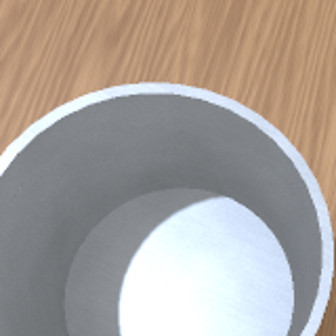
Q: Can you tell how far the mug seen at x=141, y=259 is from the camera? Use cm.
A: 23.6 cm
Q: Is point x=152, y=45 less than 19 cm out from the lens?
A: no
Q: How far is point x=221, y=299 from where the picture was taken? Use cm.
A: 22.8 cm
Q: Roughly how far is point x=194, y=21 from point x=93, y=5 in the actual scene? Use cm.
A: 4.3 cm
